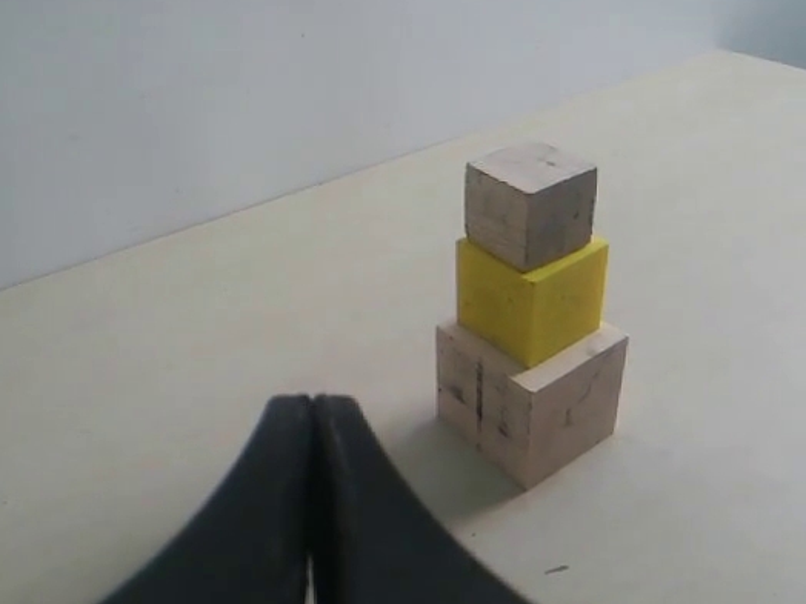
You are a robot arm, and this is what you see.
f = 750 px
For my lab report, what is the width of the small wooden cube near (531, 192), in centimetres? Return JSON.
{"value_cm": 6.8}
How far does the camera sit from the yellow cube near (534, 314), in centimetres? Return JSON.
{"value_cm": 41.2}
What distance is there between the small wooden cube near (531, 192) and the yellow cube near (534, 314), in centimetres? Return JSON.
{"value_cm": 7.1}
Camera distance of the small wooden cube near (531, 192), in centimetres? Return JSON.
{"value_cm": 38.2}
